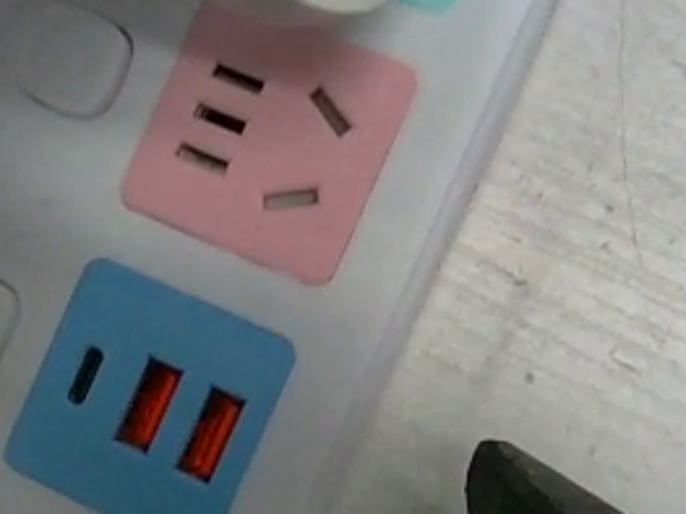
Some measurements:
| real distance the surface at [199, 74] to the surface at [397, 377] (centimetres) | 5.9 |
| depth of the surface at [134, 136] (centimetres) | 15.8 |
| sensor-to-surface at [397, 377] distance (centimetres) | 17.3 |
